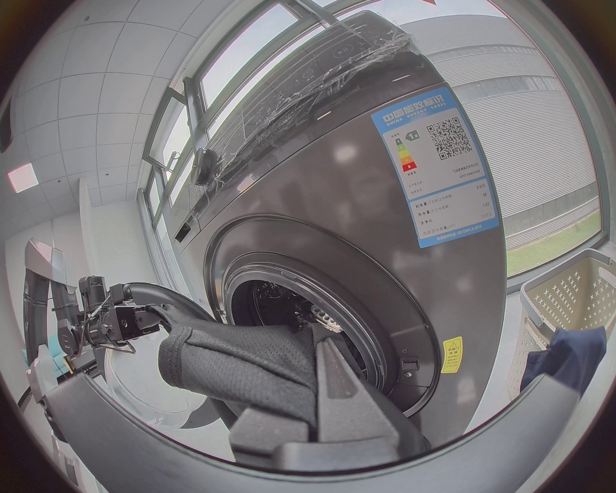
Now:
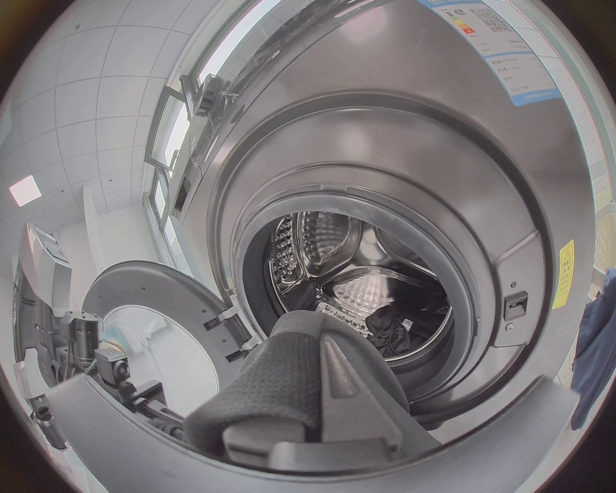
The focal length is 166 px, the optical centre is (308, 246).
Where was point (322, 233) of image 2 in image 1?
hidden
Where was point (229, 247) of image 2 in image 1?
[221, 283]
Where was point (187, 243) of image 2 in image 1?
[185, 267]
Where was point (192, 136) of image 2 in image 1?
[191, 192]
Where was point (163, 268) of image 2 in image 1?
[166, 291]
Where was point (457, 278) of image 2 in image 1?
[360, 340]
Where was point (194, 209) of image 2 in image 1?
[193, 247]
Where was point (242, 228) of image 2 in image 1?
[231, 276]
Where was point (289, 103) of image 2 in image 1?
[261, 211]
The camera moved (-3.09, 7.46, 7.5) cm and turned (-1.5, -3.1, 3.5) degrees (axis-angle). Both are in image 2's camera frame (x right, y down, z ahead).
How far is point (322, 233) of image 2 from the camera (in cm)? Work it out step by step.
Same point in image 1: hidden, so can't triangulate
Depth ≈ 48.8 cm
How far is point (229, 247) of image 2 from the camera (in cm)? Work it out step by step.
Same point in image 1: (221, 283)
Lens distortion: too large to triangulate
Depth ≈ 24.4 cm
